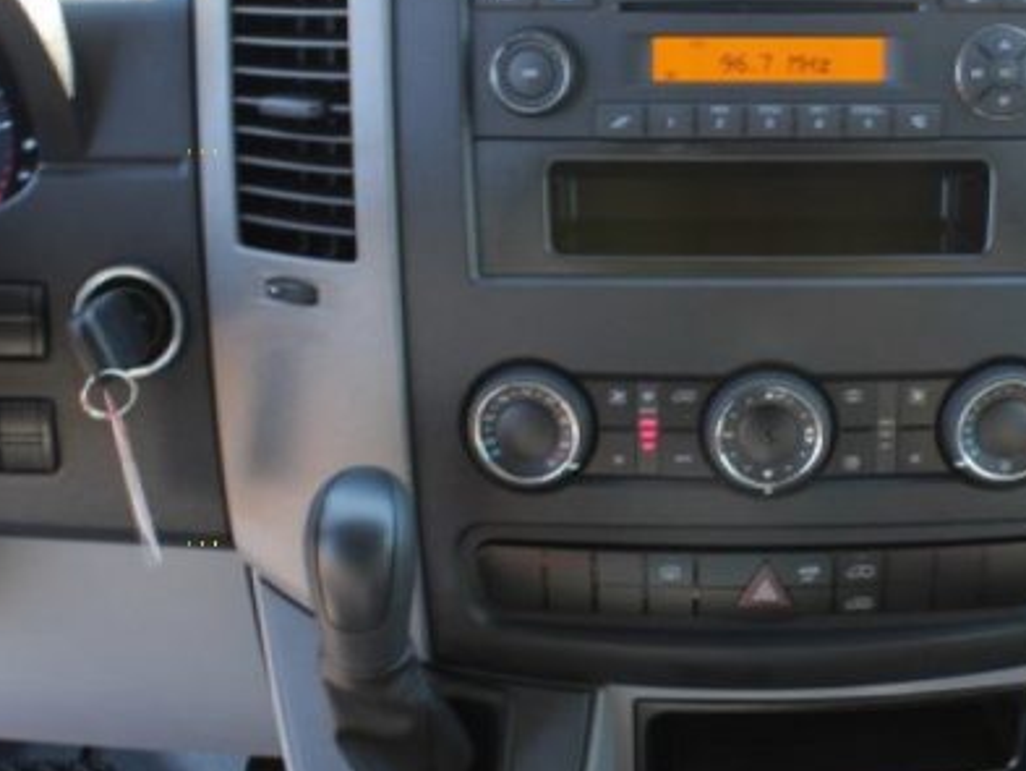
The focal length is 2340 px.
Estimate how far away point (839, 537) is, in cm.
85.8
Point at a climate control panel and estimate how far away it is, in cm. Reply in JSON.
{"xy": [763, 429], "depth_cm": 83.8}
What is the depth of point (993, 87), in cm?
82.1
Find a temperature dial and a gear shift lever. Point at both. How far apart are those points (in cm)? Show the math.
Temperature dial: at (768, 432), depth ~ 83.8 cm
Gear shift lever: at (390, 683), depth ~ 81.3 cm
Difference across the image ~ 15.8 cm
Depth difference = 83.8 - 81.3 = 2.5 cm
Total distance = sqrt(difference across the image**2 + depth difference**2) = sqrt(15.8**2 + 2.5**2) = 16.0 cm
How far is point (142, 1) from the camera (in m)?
0.88
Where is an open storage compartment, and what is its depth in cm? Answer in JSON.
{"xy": [836, 746], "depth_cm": 93.2}
